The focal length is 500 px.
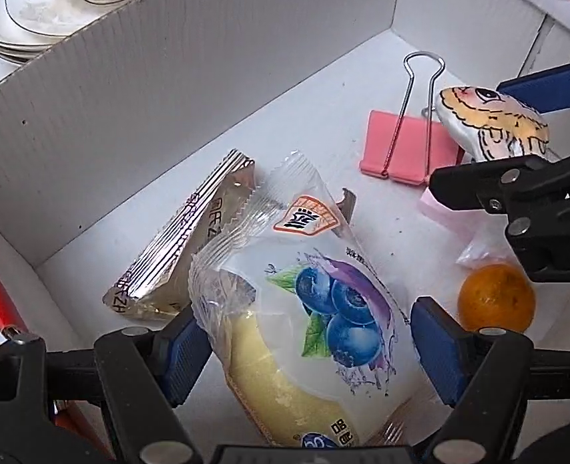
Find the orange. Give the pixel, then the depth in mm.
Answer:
[496, 298], 201 mm

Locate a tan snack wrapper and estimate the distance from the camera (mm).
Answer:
[179, 243], 216 mm

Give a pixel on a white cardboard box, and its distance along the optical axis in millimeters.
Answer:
(253, 23), 230 millimeters

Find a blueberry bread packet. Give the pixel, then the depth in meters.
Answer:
(320,323), 0.129 meters

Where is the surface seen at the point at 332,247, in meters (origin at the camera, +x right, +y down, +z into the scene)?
(0.014, 0.005, 0.144)

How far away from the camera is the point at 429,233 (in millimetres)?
249

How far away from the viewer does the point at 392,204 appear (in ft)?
0.843

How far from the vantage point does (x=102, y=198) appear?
24.0 centimetres

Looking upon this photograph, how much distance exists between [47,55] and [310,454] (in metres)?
0.166

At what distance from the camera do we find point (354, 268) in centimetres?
14.2

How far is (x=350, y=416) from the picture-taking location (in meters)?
0.125

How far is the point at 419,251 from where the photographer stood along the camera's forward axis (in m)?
0.245

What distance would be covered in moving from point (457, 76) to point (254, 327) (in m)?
0.243

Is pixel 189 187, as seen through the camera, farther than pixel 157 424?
Yes

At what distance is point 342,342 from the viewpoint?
0.129 metres

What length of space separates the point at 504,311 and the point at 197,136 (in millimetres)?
177

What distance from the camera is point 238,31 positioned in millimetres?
228

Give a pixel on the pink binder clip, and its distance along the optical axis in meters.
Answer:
[403,146], 0.248 meters

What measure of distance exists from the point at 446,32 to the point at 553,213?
0.206 m

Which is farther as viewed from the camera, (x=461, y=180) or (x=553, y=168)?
(x=461, y=180)

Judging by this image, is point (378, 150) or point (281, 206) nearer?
point (281, 206)

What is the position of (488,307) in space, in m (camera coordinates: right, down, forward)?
(0.087, 0.034, 0.202)
